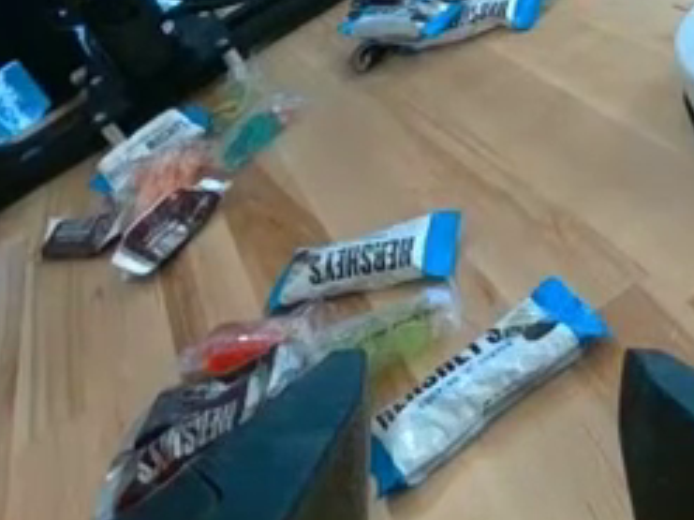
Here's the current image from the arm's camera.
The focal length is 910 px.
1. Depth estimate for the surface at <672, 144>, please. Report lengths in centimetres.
Around 36.4 centimetres.
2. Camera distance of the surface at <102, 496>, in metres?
Around 0.367 metres.
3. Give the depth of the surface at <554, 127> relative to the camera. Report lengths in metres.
Around 0.418 metres.
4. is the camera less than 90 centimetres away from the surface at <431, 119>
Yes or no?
Yes.
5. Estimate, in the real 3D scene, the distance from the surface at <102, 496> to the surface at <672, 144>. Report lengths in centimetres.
Around 26.9 centimetres.
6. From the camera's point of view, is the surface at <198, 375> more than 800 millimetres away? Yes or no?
No.
